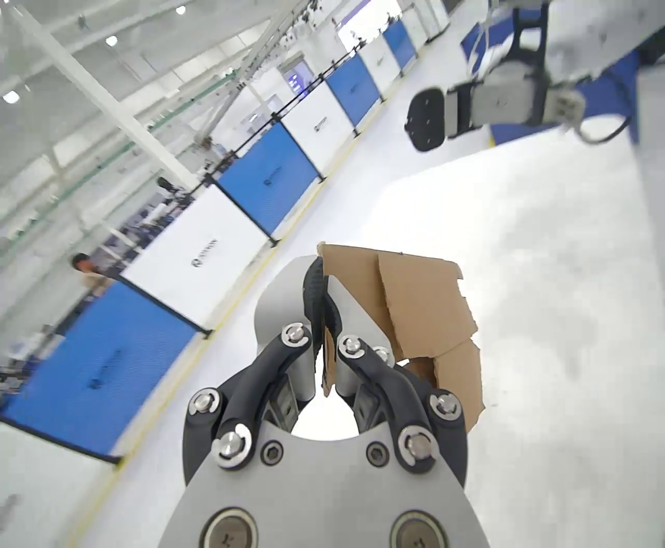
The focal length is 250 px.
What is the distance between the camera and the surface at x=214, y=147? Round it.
About 5.3 m

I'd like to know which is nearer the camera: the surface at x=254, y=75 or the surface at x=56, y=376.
The surface at x=56, y=376

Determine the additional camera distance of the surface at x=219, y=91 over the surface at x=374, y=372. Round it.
About 5.1 m

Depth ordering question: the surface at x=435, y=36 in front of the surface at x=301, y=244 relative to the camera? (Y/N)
N

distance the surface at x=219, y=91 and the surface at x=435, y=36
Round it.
About 5.0 m

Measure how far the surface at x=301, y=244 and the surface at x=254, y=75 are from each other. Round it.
About 5.2 m

